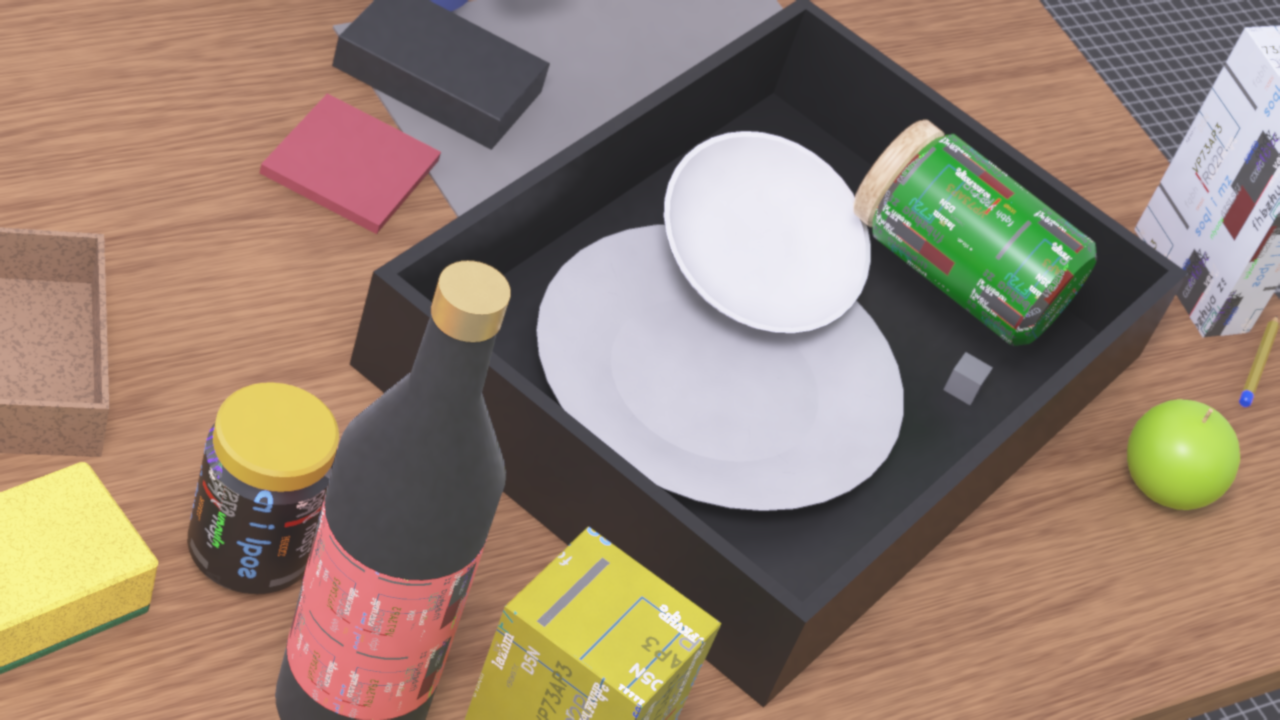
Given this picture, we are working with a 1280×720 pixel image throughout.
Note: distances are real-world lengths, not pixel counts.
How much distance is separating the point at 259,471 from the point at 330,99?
1.255 ft

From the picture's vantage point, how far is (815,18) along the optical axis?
1.625 meters

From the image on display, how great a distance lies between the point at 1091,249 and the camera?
148.3cm

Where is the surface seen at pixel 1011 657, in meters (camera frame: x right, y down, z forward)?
(0.203, 0.162, 1.412)

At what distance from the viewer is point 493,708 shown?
1.239m

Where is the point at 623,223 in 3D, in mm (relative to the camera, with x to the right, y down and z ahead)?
(-10, -82, 1559)

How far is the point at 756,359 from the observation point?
1504 mm

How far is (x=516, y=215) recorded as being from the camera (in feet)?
4.798

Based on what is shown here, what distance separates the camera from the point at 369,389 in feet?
4.675

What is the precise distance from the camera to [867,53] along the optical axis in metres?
1.612

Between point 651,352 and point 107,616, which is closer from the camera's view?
point 107,616

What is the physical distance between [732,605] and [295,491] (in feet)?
0.760

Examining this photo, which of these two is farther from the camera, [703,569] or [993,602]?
[993,602]

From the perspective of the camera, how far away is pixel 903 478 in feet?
4.839

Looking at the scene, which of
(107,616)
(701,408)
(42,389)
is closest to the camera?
(107,616)

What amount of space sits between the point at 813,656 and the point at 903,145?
0.315 metres

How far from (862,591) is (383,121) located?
43.8 cm
